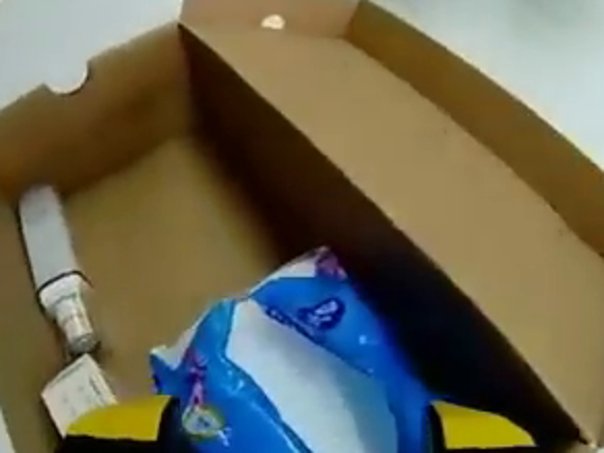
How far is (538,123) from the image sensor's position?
0.245 meters

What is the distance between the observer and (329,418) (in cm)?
14.3

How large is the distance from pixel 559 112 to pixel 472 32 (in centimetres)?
13.0

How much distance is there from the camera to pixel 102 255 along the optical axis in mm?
252

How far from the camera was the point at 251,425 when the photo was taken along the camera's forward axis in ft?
0.463

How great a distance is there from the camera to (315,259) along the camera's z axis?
0.638 feet

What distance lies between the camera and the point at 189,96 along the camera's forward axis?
279 mm

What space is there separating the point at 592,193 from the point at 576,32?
298 millimetres

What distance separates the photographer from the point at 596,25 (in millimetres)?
410

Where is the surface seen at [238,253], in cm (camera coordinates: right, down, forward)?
(-3.6, 1.6, 25.2)

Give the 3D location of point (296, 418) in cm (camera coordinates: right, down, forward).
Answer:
(-0.2, 6.7, 14.3)

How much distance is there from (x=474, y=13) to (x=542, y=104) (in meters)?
0.154

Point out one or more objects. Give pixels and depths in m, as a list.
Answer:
- white tube (56, 267): 0.215 m
- cardboard shoe box (5, 209): 0.222 m
- small carton (79, 394): 0.144 m
- soft blue-and-white pack (313, 423): 0.142 m

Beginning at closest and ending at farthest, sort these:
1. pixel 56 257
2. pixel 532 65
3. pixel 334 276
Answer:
pixel 334 276
pixel 56 257
pixel 532 65

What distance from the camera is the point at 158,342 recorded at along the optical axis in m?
0.221

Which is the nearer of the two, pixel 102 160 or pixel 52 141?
pixel 52 141

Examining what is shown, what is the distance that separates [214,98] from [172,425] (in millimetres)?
205

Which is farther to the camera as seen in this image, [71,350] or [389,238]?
[71,350]
